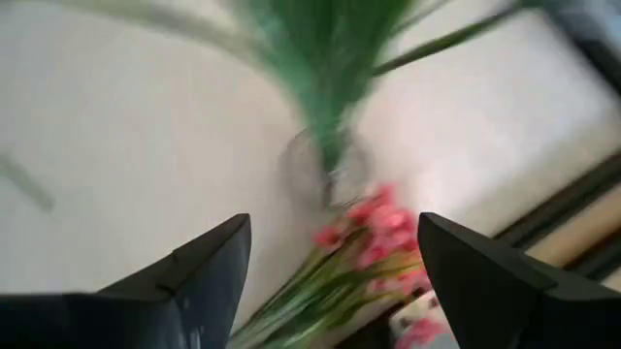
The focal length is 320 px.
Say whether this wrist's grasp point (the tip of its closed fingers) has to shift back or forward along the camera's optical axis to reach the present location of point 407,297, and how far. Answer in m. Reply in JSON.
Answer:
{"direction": "forward", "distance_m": 0.152}

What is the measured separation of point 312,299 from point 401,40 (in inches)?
10.80

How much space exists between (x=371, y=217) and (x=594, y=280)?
20.5 cm

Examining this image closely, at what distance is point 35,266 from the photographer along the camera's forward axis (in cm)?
28.5

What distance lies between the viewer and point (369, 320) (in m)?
0.269

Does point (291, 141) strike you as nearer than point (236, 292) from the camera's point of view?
No

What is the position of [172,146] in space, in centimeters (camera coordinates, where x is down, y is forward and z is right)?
(-2.6, 30.8, -13.4)

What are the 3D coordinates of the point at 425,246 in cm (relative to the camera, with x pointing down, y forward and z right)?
(2.5, 10.7, 4.0)

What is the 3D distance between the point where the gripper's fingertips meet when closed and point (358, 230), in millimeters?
153

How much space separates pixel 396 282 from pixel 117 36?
1.209ft

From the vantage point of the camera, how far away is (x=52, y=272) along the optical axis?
28.4 centimetres

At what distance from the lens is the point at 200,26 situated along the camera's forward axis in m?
0.336

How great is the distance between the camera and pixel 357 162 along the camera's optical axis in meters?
0.305

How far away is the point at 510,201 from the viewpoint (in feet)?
0.972

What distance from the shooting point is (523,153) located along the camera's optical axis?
0.306m

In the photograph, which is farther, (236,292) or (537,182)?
(537,182)

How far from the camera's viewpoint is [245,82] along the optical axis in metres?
0.322

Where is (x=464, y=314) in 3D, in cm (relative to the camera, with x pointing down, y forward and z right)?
(3.8, 8.5, 4.2)

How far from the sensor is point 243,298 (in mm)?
280

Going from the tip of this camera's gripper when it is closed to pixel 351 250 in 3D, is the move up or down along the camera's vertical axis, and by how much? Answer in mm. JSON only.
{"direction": "down", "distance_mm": 46}

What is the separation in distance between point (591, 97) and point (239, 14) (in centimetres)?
37.6

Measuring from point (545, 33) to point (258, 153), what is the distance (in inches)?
13.04

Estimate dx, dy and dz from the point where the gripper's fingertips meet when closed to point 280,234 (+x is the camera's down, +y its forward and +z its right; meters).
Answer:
(0.038, 0.182, -0.037)

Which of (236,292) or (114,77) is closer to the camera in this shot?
(236,292)

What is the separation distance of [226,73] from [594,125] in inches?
14.74
